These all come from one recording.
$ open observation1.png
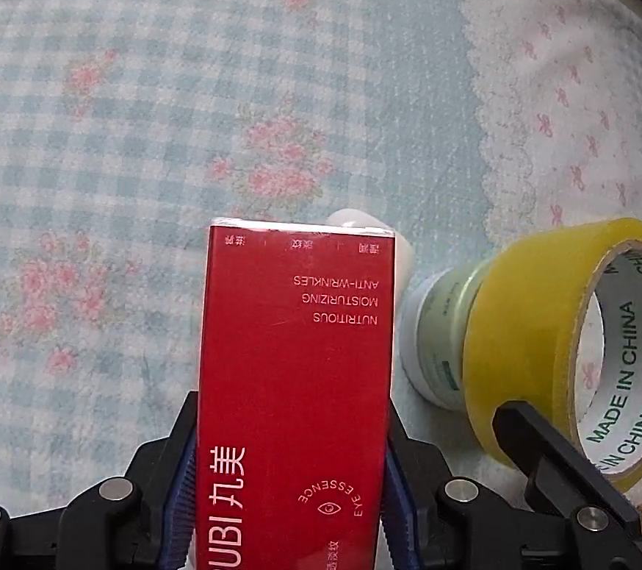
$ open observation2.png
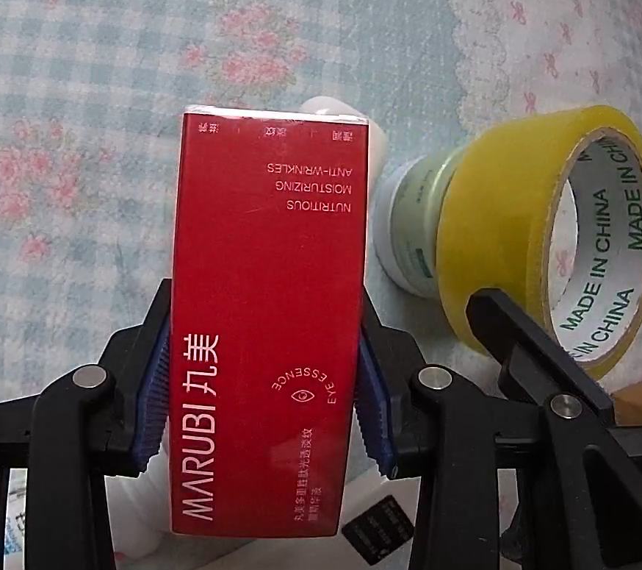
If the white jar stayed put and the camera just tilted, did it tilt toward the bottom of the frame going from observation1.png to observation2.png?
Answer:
yes
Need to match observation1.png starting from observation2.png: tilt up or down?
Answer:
up
